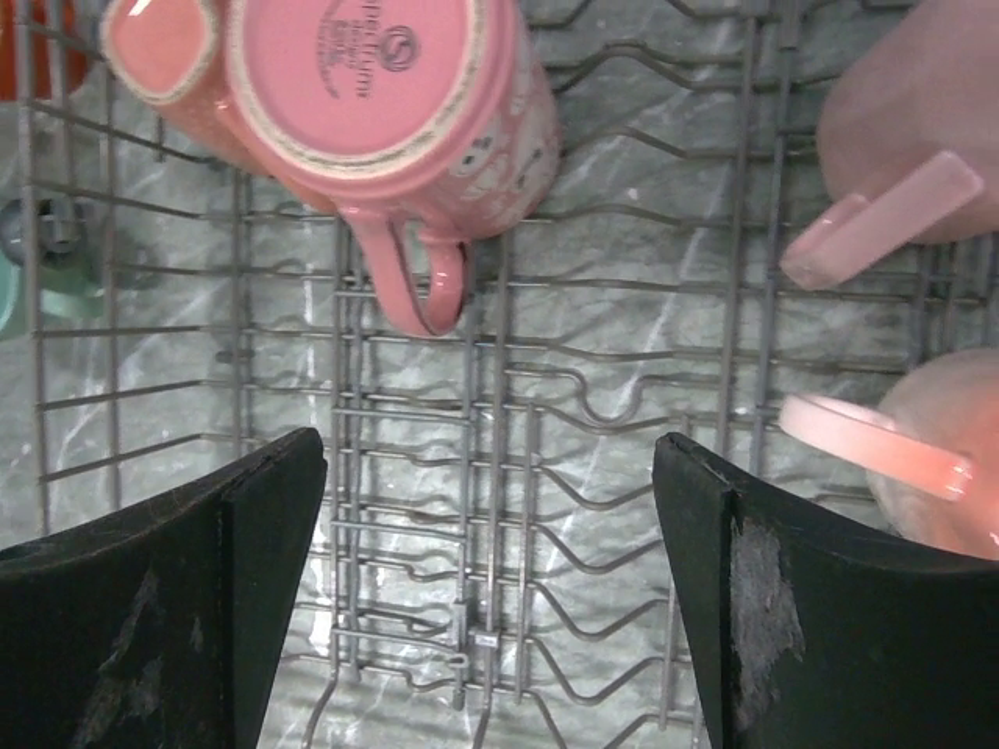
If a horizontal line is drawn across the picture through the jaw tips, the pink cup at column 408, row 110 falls above it.
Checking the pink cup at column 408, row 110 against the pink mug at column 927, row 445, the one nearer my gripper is the pink cup.
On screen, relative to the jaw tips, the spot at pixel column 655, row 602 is lower.
